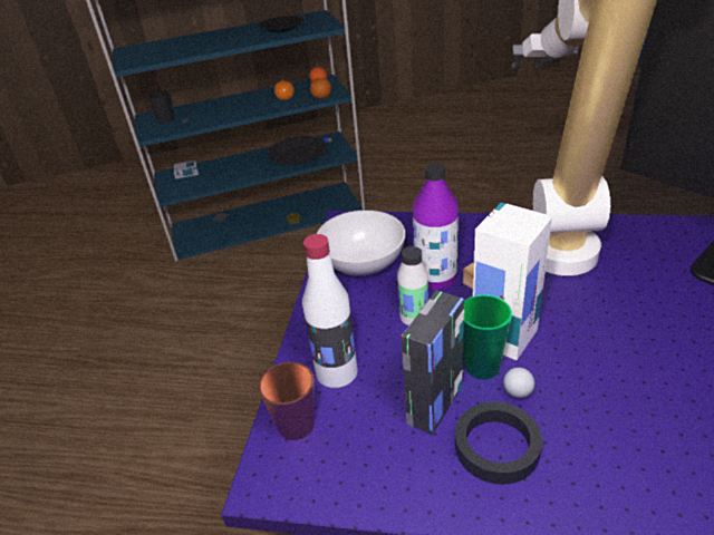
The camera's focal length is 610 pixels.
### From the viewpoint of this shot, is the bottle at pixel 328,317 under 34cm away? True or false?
False

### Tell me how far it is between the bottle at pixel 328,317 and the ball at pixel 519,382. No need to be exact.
26cm

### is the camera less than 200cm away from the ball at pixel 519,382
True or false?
True

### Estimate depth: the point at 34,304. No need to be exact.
227cm

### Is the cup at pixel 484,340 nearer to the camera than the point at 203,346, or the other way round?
The cup at pixel 484,340

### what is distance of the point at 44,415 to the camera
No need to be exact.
184cm

